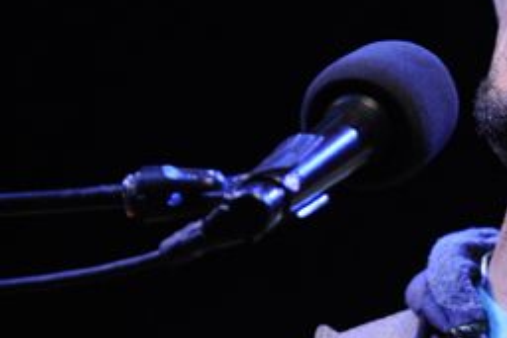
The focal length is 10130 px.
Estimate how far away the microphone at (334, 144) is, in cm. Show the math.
Edge pixels: (165, 243), (459, 96)
Actual size across the view ≈ 16.9 cm
Size in pixels = sqrt((459 - 165)^2 + (243 - 96)^2) = 329 px
Distance from the camera = focal length * actual size / size in pixels = 10130 * 16.9 / 329 = 520.4 cm
